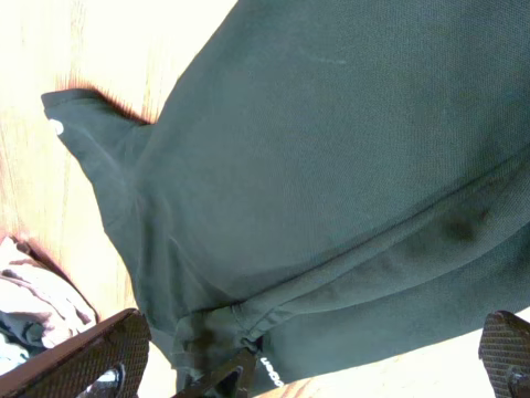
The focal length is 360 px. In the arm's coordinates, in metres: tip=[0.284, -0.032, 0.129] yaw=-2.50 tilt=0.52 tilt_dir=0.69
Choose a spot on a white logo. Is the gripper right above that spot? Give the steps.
White logo: at (265, 360)
Spot straight below the gripper: (437, 167)
Gap right in the image ≈ -0.127 m
Gap up in the image ≈ -0.221 m
Image right, in the arm's axes = (cos(yaw), sin(yaw)) = (cos(-2.50), sin(-2.50)) = (-0.801, -0.598)
Image up, in the arm's axes = (-sin(yaw), cos(yaw)) = (0.598, -0.801)
Move = gap right × image right + gap up × image up = -0.127 × (-0.801, -0.598) + (-0.221) × (0.598, -0.801) = (-0.030, 0.253) m
Goal = tip + move = (0.284, -0.032) + (-0.030, 0.253) = (0.254, 0.221) m
Length of the move = √((-0.030)² + 0.253²) = 0.255 m
Lined up (within 0.02 m)? 0.255 ≥ 0.02, so no
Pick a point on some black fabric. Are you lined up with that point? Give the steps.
Black fabric: at (392, 177)
Spot straight below the gripper: (437, 167)
Gap right in the image ≈ -0.026 m
Gap up in the image ≈ -0.012 m
Image right, in the arm's axes = (cos(yaw), sin(yaw)) = (cos(-2.50), sin(-2.50)) = (-0.801, -0.598)
Image up, in the arm's axes = (-sin(yaw), cos(yaw)) = (0.598, -0.801)
Move = gap right × image right + gap up × image up = -0.026 × (-0.801, -0.598) + (-0.012) × (0.598, -0.801) = (0.014, 0.025) m
Goal = tip + move = (0.284, -0.032) + (0.014, 0.025) = (0.298, -0.007) m
Length of the move = √(0.014² + 0.025²) = 0.029 m
Lined up (within 0.02 m)? 0.029 ≥ 0.02, so no
